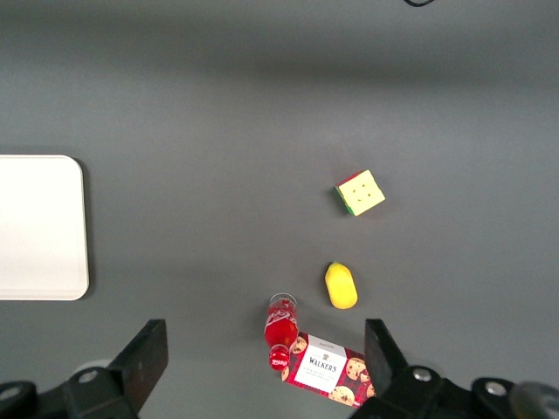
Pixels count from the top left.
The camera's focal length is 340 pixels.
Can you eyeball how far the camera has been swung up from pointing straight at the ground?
approx. 6 deg
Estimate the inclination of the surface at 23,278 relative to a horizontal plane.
approx. 0 deg
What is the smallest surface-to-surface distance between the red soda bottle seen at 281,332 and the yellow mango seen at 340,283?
approx. 59 mm
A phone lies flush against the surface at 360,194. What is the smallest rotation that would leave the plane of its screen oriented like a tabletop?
approx. 2 deg
